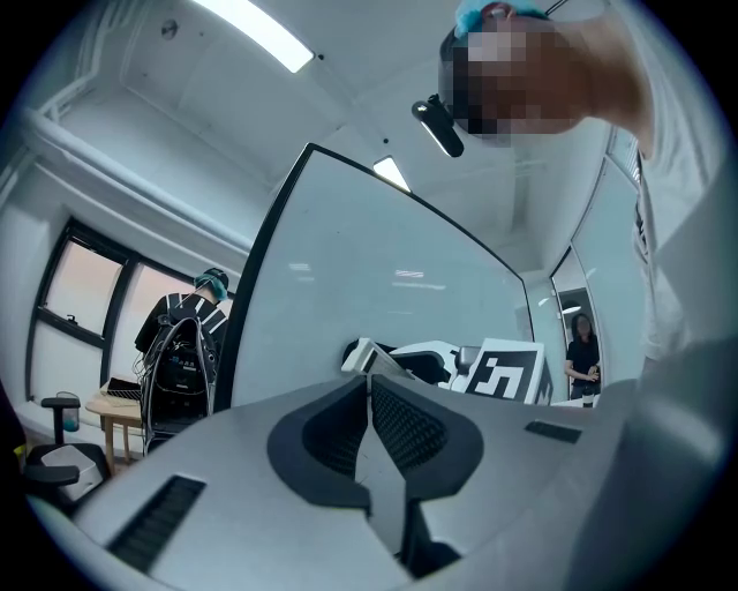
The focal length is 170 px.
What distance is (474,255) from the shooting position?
0.55m

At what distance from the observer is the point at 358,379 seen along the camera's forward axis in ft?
0.33

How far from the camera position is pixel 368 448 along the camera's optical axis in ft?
0.70

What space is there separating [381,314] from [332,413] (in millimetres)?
225

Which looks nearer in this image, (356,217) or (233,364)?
(233,364)

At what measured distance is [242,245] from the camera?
4.259ft

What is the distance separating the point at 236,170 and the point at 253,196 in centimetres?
40.9

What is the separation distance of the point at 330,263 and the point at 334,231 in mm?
66

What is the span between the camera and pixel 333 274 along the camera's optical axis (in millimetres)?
270

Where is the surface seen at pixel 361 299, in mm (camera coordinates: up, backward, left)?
(-9, -282, 12)

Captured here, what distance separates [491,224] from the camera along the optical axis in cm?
248.3

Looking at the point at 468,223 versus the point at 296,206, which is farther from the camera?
the point at 468,223

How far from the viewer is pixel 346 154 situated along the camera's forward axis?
1.67 m

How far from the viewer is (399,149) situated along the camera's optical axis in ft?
5.36

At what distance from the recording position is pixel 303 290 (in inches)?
9.44

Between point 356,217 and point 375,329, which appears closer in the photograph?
point 375,329

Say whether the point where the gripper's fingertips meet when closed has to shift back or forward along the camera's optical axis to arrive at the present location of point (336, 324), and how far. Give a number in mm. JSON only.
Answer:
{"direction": "forward", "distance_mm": 140}

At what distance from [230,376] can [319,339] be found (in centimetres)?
12.4

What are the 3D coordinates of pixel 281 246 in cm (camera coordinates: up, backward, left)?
(7.1, -23.9, 13.0)

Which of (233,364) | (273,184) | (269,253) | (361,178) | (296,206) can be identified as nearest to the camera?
(233,364)

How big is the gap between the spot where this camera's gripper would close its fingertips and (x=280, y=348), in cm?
15.4

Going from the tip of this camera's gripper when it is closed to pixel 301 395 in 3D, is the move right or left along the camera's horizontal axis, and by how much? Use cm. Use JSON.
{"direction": "left", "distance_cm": 4.3}

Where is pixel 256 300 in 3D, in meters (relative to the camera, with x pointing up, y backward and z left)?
(-0.009, -0.204, 0.146)

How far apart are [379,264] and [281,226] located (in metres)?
0.18

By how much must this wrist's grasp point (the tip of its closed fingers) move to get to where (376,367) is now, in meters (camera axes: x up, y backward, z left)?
(-0.042, -0.104, -0.002)

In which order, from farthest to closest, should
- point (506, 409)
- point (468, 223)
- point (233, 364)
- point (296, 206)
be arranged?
point (468, 223)
point (296, 206)
point (233, 364)
point (506, 409)
